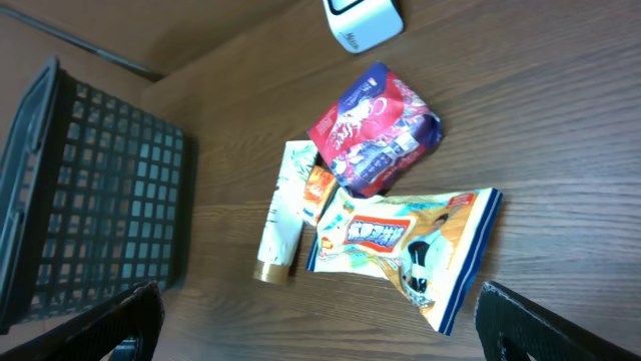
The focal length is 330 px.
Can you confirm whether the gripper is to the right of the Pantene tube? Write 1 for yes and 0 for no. 1
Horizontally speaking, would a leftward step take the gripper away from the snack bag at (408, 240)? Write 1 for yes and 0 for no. 1
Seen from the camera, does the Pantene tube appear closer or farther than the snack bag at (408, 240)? farther
